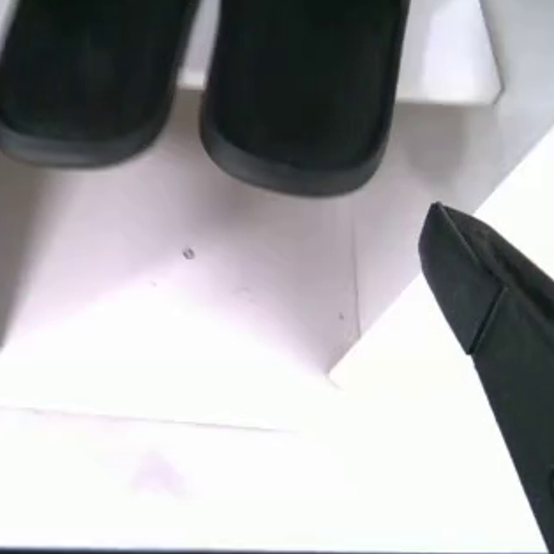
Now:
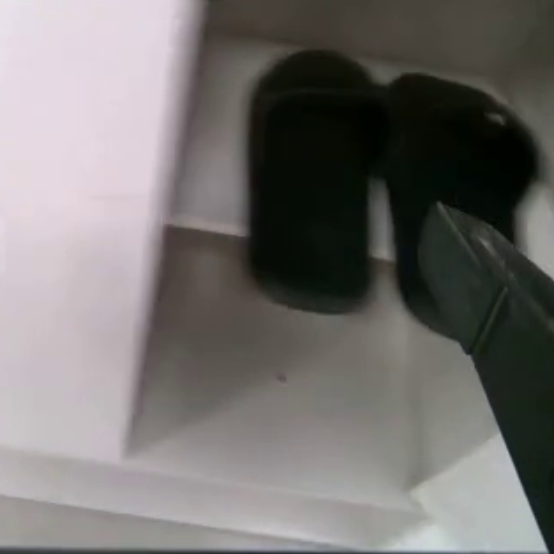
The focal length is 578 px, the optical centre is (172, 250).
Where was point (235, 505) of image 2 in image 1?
[124, 398]
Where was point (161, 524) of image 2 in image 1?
[44, 423]
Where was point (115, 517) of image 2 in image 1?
out of view
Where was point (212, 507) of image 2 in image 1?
[99, 402]
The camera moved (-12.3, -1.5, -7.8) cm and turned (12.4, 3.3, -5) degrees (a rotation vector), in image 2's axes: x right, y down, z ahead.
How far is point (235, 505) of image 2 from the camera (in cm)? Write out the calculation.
Match in image 1: (124, 398)
Lens distortion: small
Corrected for the turn = (124, 398) rotated by (-12.4, -3.3, 5) degrees = (65, 536)
Disparity in x = 65 - 235 = -170 px
Pixels from centre = 65 - 172 = -107 px
Depth = (focal length * move right - pixels from centre * move ahead) / disparity = (578 * (-12.3) - (-107) * (-7.8)) / (-170) = (-7109.4 - 834.6) / (-170) = -7944 / (-170) = 46.7 cm
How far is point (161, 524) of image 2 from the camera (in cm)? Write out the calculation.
Match in image 1: (44, 423)
Lens distortion: small
Corrected for the turn = (44, 423) rotated by (-12.4, -3.3, 5) degrees = (-28, 560)
Disparity in x = -28 - 161 = -189 px
Pixels from centre = -28 - 172 = -200 px
Depth = (focal length * move right - pixels from centre * move ahead) / disparity = (578 * (-12.3) - (-200) * (-7.8)) / (-189) = (-7109.4 - 1560) / (-189) = -8669.4 / (-189) = 45.9 cm
